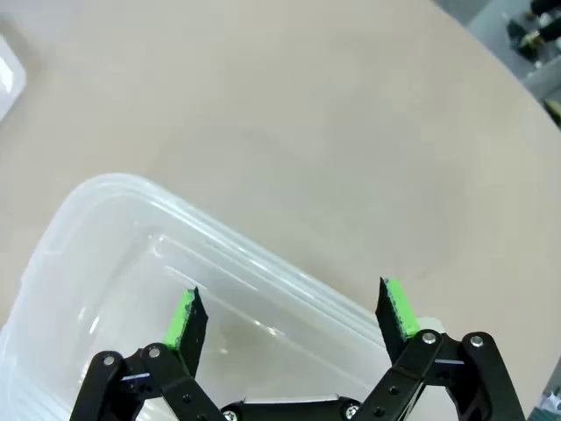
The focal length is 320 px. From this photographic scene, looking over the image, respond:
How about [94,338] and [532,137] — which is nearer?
[94,338]

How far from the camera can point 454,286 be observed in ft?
0.884

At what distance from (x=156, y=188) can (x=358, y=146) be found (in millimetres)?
173

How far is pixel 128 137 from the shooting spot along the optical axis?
0.243 metres

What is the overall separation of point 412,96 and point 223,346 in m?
0.287

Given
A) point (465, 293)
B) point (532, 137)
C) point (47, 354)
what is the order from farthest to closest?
point (532, 137) > point (465, 293) > point (47, 354)

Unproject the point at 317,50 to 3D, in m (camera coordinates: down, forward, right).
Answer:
(-0.159, 0.275, 0.035)

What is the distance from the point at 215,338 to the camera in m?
0.236

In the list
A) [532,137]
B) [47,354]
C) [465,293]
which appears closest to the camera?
[47,354]

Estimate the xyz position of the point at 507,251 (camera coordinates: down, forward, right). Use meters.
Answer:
(0.037, 0.285, 0.247)

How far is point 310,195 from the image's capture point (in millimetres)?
259

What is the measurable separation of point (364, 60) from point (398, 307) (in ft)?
0.833

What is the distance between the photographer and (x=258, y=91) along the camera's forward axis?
0.262m

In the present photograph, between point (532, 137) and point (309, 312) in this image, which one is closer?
point (309, 312)

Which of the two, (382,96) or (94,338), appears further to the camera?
(382,96)

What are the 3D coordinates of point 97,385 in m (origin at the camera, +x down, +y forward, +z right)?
(0.051, 0.077, -0.056)

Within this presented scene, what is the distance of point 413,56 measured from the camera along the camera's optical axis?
0.291m

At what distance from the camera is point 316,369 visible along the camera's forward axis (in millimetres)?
244

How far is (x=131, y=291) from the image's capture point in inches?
9.07

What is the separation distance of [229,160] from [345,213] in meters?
0.105

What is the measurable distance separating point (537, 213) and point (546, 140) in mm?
112

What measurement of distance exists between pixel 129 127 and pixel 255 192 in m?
0.123

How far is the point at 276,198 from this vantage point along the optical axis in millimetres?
255
